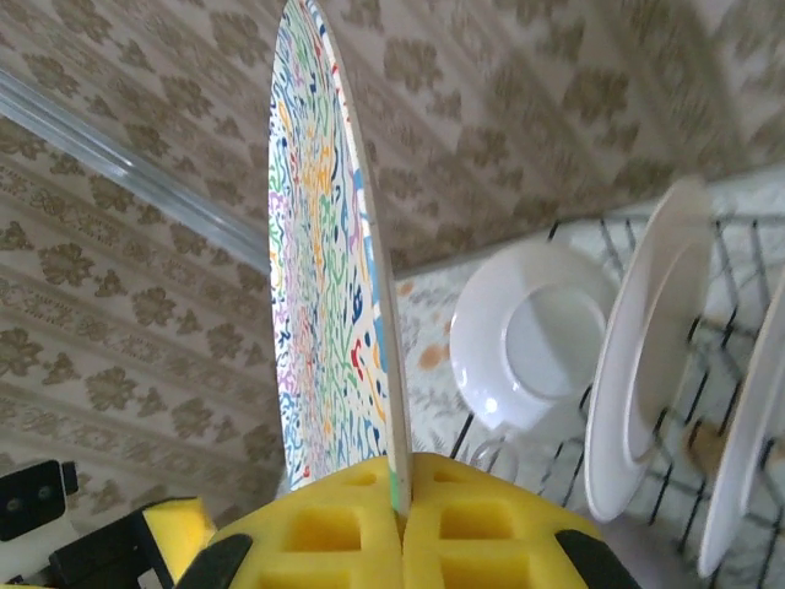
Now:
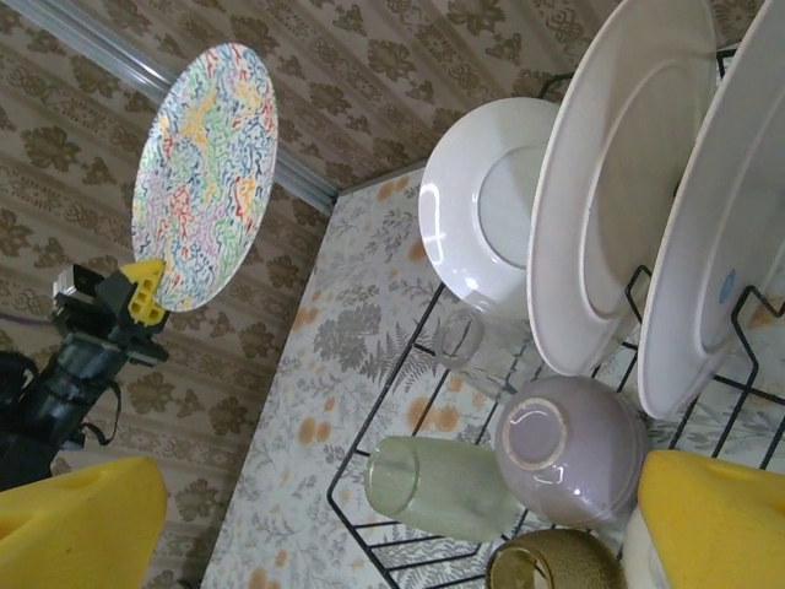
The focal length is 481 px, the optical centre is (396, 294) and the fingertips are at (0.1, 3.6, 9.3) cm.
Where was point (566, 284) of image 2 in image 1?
[613, 449]
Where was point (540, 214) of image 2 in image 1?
[597, 397]
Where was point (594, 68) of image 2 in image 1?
[635, 273]
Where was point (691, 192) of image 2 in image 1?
[745, 410]
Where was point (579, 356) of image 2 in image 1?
[619, 500]
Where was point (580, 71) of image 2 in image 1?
[625, 283]
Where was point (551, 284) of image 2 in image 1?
[603, 452]
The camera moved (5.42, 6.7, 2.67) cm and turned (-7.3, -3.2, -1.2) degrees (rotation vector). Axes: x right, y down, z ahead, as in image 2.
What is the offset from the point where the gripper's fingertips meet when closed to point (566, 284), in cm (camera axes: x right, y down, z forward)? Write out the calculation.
Match in image 1: (613, 449)
Lens distortion: small
Without the rotation = (613, 449) rotated by (7.3, 3.2, 1.2) degrees = (636, 392)
Parallax in y = 392 − 284 = 108 px
Pixels from centre = 392 − 294 = 98 px
Depth = (focal length × move down − pixels from centre × move ahead) ÷ parallax = (481 × 6.7 − 98 × 2.67) ÷ 108 = (3222.7 − 261.66) ÷ 108 = 2961.04 ÷ 108 = 27.4 cm
Right of the camera = (x − centre x) × depth ÷ focal length = (566 − 396) × 27.4 ÷ 481 = 9.7 cm
Down from the camera = (y − centre y) × depth ÷ focal length = (284 − 294) × 27.4 ÷ 481 = -0.6 cm
From the fingertips = (right, down, depth) − fingertips = (9.7, -0.6, 27.4) − (0.1, 3.6, 9.3) = (9.6, -4.2, 18.1) cm
If I closed now, would that point be between the fingertips? no
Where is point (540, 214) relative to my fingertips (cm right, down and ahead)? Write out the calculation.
Match in image 1: (597, 397)
Lens distortion: small
Without the rotation = (597, 397) rotated by (7.3, 3.2, 1.2) degrees = (623, 340)
Parallax in y = 340 − 214 = 126 px
Pixels from centre = 340 − 294 = 46 px
Depth = (focal length × move down − pixels from centre × move ahead) ÷ parallax = (481 × 6.7 − 46 × 2.67) ÷ 126 = (3222.7 − 122.82) ÷ 126 = 3099.88 ÷ 126 = 24.6 cm
Right of the camera = (x − centre x) × depth ÷ focal length = (540 − 396) × 24.6 ÷ 481 = 7.4 cm
Down from the camera = (y − centre y) × depth ÷ focal length = (214 − 294) × 24.6 ÷ 481 = -4.1 cm
From the fingertips = (right, down, depth) − fingertips = (7.4, -4.1, 24.6) − (0.1, 3.6, 9.3) = (7.3, -7.7, 15.3) cm
If I closed now, would that point be between the fingertips? no
